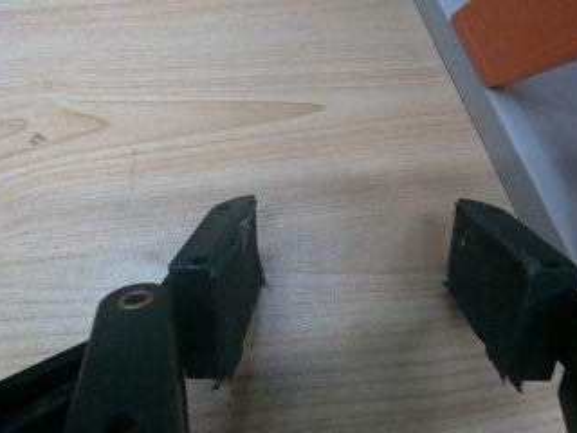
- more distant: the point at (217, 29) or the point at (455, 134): The point at (217, 29)
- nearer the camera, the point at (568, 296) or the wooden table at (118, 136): The point at (568, 296)
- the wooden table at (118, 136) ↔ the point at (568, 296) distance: 132 mm
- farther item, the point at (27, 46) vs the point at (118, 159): The point at (27, 46)
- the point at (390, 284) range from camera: 107 mm
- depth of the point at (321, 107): 139 mm
